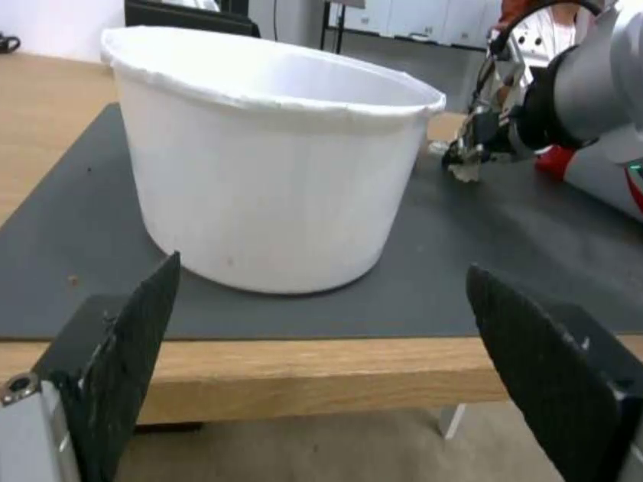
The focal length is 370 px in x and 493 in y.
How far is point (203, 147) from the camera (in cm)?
19.0
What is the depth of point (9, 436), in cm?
6.6
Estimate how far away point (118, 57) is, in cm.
18.8
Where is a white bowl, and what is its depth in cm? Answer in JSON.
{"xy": [274, 150], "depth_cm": 18.9}
